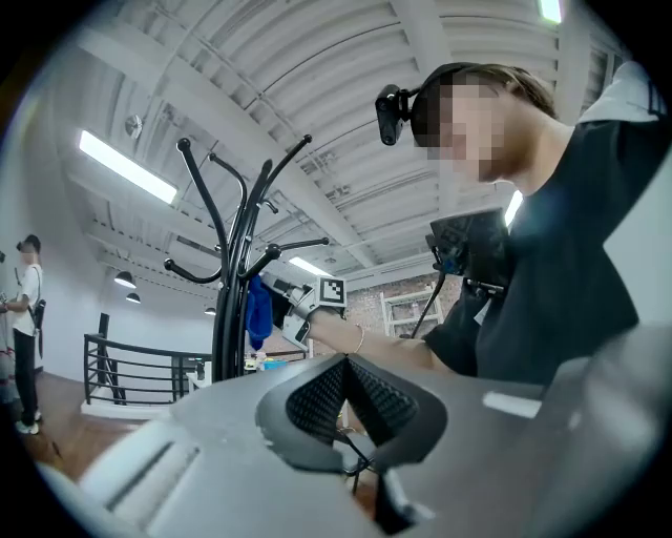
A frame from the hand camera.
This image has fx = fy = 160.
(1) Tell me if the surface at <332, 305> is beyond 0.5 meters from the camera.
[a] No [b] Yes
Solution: a
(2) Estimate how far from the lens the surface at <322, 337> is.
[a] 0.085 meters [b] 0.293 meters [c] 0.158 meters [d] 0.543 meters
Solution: b
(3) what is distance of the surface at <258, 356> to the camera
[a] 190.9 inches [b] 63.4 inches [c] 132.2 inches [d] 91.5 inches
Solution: d
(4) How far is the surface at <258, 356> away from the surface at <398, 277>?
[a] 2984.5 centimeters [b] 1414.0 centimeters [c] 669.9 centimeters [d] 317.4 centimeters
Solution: d
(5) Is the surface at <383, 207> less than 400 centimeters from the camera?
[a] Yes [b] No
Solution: a
